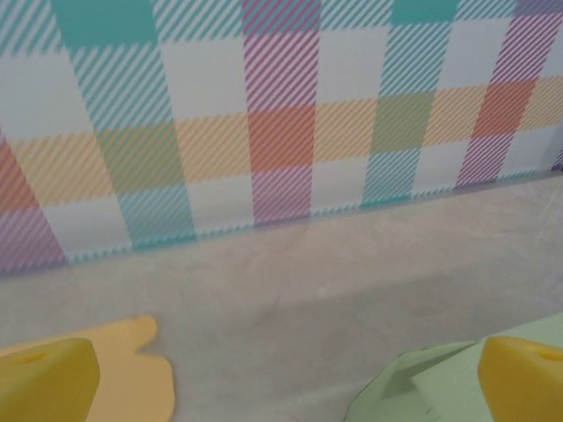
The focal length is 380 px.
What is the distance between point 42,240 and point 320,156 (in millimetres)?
382

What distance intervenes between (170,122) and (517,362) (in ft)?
1.408

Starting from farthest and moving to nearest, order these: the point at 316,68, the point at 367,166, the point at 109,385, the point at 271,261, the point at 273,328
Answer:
the point at 367,166 > the point at 271,261 > the point at 316,68 > the point at 273,328 > the point at 109,385

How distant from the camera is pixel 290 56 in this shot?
17.21 inches

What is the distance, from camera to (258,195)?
0.543 m

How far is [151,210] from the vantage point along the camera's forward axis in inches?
19.96

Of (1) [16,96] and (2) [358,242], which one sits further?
(2) [358,242]

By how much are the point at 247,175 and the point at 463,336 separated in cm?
32.6

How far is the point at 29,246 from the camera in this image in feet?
1.602

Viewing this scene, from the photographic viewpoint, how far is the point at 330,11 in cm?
42.0

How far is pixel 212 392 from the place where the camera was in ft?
1.199

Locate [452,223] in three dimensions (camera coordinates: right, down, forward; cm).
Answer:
(25.3, 1.9, 55.7)

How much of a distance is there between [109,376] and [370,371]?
0.261 meters

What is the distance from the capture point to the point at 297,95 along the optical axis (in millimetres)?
469

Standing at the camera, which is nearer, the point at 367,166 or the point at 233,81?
the point at 233,81

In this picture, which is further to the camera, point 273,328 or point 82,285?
point 82,285

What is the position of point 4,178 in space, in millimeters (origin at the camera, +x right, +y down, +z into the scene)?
(-313, -36, 429)

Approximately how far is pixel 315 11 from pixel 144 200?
12.12 inches

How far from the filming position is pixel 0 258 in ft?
1.593

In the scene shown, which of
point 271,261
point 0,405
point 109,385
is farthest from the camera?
point 271,261

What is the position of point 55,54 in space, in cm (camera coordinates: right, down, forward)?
(-22.1, -15.3, 37.3)

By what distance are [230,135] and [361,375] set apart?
31.2 centimetres

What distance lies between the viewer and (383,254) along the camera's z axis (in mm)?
507
